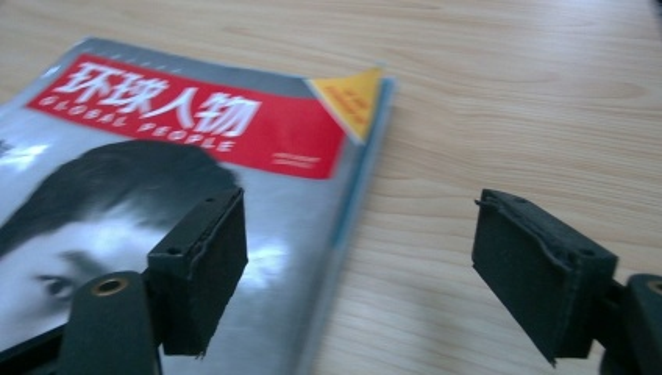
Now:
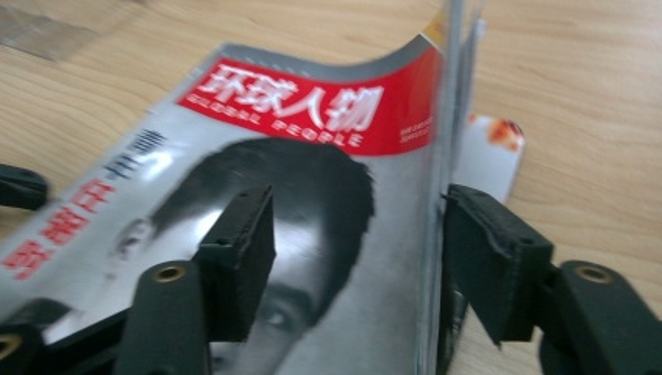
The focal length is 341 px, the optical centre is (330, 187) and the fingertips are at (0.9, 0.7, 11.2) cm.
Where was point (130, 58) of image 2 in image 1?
out of view
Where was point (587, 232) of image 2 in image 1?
[437, 201]
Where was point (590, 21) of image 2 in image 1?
[458, 6]
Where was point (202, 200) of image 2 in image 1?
[54, 215]
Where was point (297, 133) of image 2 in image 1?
[163, 134]
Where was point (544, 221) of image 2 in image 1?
[402, 195]
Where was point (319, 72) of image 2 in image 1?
[191, 71]
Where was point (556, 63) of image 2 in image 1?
[422, 45]
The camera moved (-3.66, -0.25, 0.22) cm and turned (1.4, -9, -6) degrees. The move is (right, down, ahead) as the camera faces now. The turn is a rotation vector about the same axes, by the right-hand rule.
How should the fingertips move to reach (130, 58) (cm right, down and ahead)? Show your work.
Same point in image 1: out of view, so can't triangulate
Depth: about 26.5 cm
Right of the camera: about -15.7 cm
Down from the camera: about -10.1 cm
From the fingertips = (right, down, depth) - fingertips = (-15.7, -10.1, 26.5) - (0.9, 0.7, 11.2) = (-16.6, -10.8, 15.3) cm
Would the fingertips close on that exact spot? no
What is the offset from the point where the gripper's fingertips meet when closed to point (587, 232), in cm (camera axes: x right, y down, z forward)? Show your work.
Same point in image 1: (437, 201)
Lens distortion: small
With the camera's turn undone = (437, 201) rotated by (-1.4, 9, 6) degrees = (497, 225)
Shift in x = 497 - 587 = -90 px
Pixels from centre = 497 - 330 = 167 px
Depth = (focal length * move right - pixels from centre * move ahead) / shift = (341 * (-3.66) - 167 * 0.22) / (-90) = (-1248.06 - 36.74) / (-90) = -1284.8 / (-90) = 14.3 cm
Right of the camera = (x - centre x) * depth / focal length = (587 - 330) * 14.3 / 341 = 10.8 cm
Down from the camera = (y - centre y) * depth / focal length = (232 - 187) * 14.3 / 341 = 1.9 cm
From the fingertips = (right, down, depth) - fingertips = (10.8, 1.9, 14.3) - (0.9, 0.7, 11.2) = (9.9, 1.2, 3.1) cm
Would the fingertips close on that exact spot? no
